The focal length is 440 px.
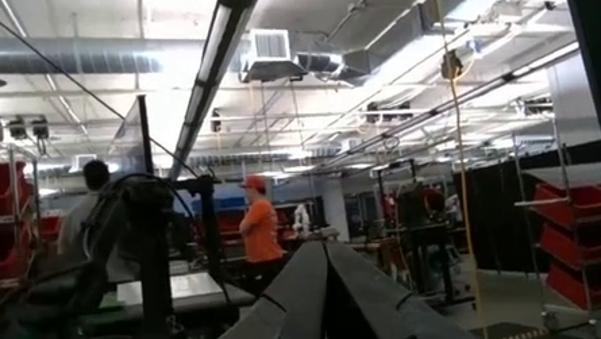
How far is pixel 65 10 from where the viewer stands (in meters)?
3.080

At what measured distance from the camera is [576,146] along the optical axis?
12.604 feet

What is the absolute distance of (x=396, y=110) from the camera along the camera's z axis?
5289 mm

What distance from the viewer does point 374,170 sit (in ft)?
17.283

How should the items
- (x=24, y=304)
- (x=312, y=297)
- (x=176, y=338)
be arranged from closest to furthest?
(x=312, y=297)
(x=24, y=304)
(x=176, y=338)

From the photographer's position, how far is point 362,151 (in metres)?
5.272

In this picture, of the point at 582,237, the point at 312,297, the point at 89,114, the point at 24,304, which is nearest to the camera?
the point at 312,297

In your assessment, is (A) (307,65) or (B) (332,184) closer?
(A) (307,65)

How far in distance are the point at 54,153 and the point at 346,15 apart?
3.247m

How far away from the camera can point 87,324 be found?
0.518 m

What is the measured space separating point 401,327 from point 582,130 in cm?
444.3

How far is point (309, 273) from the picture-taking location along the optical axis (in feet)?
0.273

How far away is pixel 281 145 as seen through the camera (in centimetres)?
520.3

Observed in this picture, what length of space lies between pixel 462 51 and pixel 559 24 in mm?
793

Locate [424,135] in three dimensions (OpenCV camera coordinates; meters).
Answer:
(1.489, -0.403, 5.373)

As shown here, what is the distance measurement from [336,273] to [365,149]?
522.1 cm

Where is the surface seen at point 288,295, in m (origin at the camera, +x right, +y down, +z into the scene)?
(-0.002, 0.021, 0.073)

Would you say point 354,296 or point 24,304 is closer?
point 354,296

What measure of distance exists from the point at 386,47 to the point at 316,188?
6.122 feet

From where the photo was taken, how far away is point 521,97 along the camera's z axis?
4870 mm

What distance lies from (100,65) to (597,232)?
395.3 centimetres

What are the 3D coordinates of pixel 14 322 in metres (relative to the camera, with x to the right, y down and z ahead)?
(-0.297, 0.158, 0.430)

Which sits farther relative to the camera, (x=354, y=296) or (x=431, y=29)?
(x=431, y=29)
